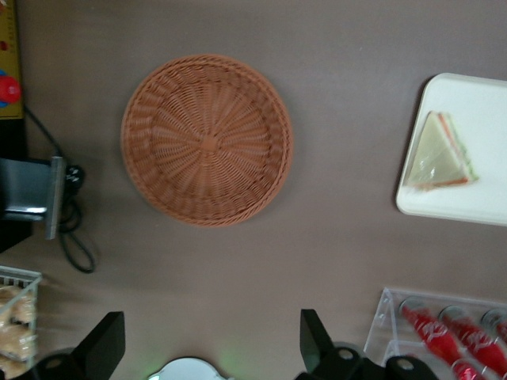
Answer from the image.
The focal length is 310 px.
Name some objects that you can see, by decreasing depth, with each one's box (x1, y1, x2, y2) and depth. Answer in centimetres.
- clear plastic bin: [364, 288, 507, 380]; 70.5 cm
- packaged bread roll: [0, 325, 36, 361]; 65.0 cm
- white wire basket: [0, 266, 42, 368]; 63.3 cm
- packaged bread roll: [0, 286, 36, 324]; 63.0 cm
- wrapped triangle sandwich: [406, 111, 478, 190]; 59.2 cm
- red soda bottle: [399, 298, 461, 366]; 58.0 cm
- white rectangular tray: [396, 74, 507, 226]; 56.6 cm
- round wicker basket: [121, 55, 292, 226]; 55.9 cm

